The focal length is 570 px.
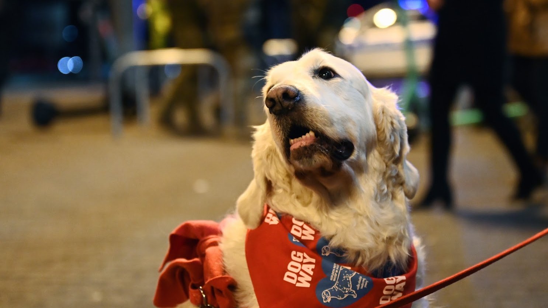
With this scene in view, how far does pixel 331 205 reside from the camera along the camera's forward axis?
7.00 ft

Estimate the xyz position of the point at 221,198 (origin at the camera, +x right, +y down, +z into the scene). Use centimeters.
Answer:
(-49, 42, 537)

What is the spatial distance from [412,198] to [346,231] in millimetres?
326

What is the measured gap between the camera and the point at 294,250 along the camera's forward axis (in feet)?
6.77

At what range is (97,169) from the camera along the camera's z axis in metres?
6.66

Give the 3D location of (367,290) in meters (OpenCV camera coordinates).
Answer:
(0.33, 0.48, 2.03)

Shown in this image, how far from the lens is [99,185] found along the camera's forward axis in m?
5.91

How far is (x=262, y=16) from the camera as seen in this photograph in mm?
21891

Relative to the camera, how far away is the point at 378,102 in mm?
2209

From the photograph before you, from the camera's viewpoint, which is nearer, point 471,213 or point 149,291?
point 149,291

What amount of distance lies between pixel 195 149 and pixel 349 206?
6.01m

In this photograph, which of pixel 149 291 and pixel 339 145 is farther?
pixel 149 291

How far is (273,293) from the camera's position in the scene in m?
2.04

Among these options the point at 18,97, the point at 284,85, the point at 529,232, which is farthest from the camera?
the point at 18,97

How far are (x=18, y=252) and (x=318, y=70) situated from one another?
275cm

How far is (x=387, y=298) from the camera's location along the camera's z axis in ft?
6.75

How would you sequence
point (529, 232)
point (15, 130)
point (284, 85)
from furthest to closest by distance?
point (15, 130) > point (529, 232) > point (284, 85)

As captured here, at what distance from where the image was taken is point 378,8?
1093 cm

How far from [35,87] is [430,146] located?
15.9 m

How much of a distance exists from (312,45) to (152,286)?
6.86 meters

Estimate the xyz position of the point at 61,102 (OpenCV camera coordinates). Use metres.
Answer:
(-4.84, -1.17, 13.11)

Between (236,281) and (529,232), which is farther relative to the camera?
(529,232)

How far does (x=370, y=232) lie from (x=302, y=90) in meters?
0.56
